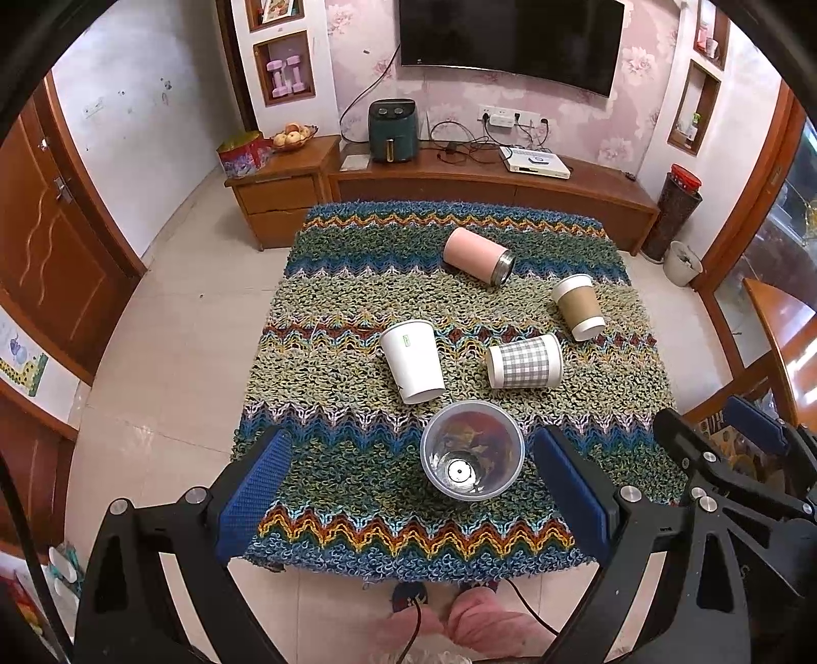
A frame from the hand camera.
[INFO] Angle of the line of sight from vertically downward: 33 degrees
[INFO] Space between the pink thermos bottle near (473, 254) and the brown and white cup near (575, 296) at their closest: 7.1 cm
